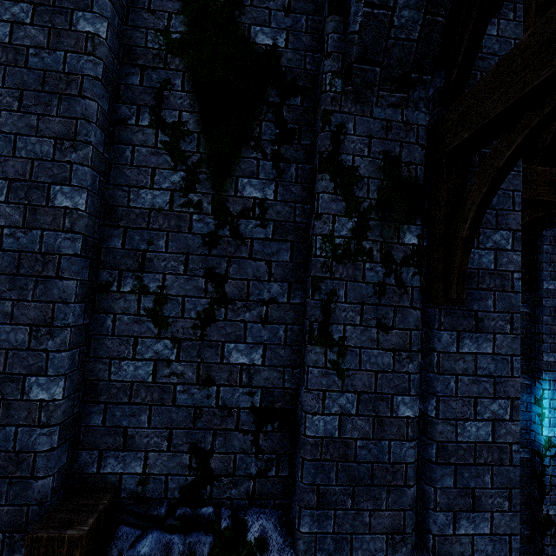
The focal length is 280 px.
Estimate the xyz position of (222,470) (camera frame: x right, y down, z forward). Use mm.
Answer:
(-487, 1698, 2453)

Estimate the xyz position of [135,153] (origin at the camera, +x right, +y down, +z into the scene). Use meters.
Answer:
(-1.32, -1.15, 2.57)

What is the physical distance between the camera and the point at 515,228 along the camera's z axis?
253 cm

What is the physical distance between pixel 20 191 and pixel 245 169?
1809mm

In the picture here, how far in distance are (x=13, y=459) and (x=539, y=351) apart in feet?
27.4

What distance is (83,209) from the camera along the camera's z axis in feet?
7.39

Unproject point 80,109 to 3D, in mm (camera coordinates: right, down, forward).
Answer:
(-1609, -1369, 2264)

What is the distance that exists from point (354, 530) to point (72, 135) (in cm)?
392

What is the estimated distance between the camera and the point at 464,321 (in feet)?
7.97

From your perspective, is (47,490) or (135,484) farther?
(135,484)

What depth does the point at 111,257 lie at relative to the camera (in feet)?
8.16

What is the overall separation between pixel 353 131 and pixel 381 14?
0.93 m

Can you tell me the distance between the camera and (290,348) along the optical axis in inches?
101

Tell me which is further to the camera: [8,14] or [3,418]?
[8,14]

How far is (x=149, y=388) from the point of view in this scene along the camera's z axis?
2.45 meters

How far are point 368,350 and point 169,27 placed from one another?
353 cm

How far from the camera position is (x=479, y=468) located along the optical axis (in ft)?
7.73

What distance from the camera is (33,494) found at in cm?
205

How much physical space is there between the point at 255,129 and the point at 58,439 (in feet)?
10.2

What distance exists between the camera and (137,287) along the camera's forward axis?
2492 mm

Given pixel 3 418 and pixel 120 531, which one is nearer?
pixel 3 418
